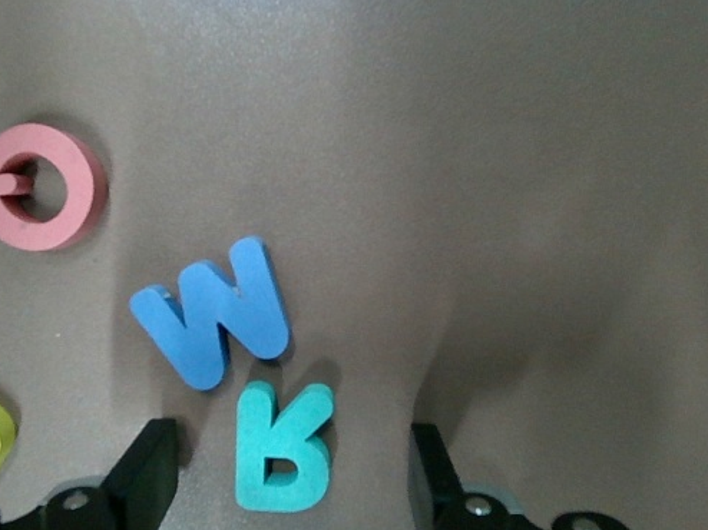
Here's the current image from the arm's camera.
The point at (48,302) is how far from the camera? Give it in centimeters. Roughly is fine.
15 centimeters
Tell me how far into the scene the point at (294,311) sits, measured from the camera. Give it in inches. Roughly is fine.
6 inches
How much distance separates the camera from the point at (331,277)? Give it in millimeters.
148 millimeters
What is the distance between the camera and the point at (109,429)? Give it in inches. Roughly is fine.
6 inches
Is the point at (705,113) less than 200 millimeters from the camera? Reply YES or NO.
YES
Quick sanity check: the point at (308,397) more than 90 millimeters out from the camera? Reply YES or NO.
YES
